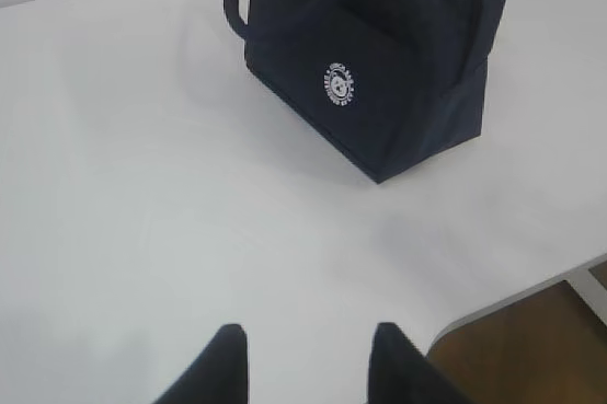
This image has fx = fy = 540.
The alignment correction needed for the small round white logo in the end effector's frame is 2.8 centimetres to the right and 2.1 centimetres up.
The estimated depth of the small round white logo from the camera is 43.9 centimetres.
